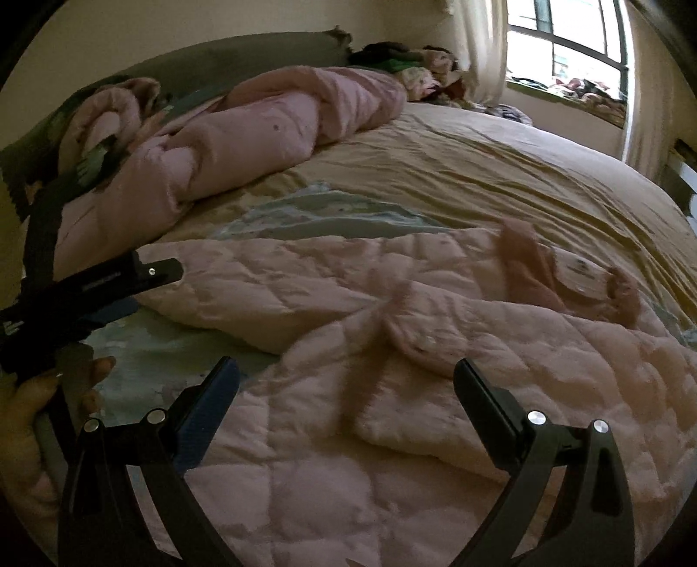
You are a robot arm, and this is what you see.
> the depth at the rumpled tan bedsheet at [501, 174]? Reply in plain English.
I'd say 0.523 meters.
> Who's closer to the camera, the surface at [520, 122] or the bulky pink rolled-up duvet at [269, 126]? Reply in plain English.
The bulky pink rolled-up duvet at [269, 126] sits closer.
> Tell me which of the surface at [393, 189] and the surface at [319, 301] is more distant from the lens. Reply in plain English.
Farther: the surface at [393, 189]
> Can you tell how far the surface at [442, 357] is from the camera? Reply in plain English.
Roughly 0.194 meters.
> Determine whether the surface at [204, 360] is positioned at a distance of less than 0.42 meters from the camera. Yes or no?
Yes
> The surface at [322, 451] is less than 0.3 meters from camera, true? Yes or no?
Yes
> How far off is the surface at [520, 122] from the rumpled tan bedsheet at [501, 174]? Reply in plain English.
Estimated: 1.733 meters.
